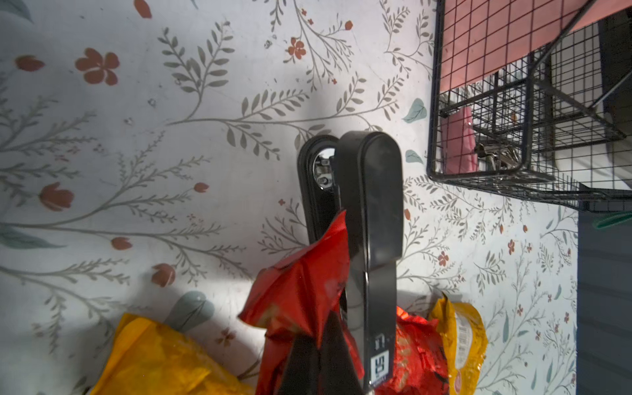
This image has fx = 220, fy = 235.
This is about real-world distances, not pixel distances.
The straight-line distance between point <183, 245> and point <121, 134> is 2.3 inches.
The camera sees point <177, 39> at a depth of 4.7 inches.
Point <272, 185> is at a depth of 5.6 inches.
